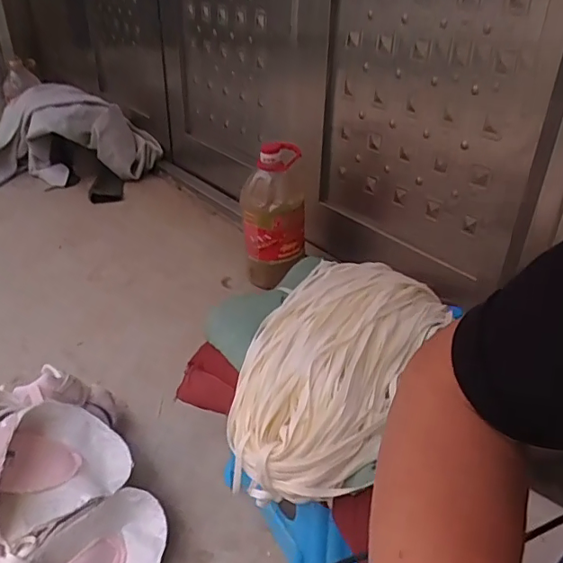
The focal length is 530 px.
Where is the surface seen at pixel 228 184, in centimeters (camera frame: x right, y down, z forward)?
(-17.9, -32.9, 179.1)

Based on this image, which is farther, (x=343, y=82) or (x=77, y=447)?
(x=343, y=82)

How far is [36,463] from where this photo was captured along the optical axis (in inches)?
27.71

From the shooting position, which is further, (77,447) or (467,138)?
(467,138)

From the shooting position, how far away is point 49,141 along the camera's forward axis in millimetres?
1813

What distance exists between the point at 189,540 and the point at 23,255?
1036 millimetres

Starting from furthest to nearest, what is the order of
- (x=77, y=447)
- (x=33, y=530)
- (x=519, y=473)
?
(x=77, y=447)
(x=33, y=530)
(x=519, y=473)

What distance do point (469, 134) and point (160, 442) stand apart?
85.0cm

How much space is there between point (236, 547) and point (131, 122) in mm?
1694

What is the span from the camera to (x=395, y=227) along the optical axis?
4.164 ft

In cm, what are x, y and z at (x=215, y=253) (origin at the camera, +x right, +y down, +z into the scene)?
(-19.5, -8.4, 155.0)

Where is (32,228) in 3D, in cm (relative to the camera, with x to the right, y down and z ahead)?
(-76.6, -16.2, 161.9)

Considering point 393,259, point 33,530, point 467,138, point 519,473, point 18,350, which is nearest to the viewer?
point 519,473

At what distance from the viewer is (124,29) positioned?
1.900m

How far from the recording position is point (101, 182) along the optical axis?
1.878 m

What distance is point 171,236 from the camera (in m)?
1.629

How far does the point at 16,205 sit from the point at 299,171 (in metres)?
0.998

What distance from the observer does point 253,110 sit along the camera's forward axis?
1543 millimetres

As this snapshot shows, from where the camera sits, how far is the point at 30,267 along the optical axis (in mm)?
1470

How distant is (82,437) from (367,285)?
1.521ft

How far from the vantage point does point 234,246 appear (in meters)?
1.574

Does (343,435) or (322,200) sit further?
(322,200)

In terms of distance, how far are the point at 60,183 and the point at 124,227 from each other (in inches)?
17.70
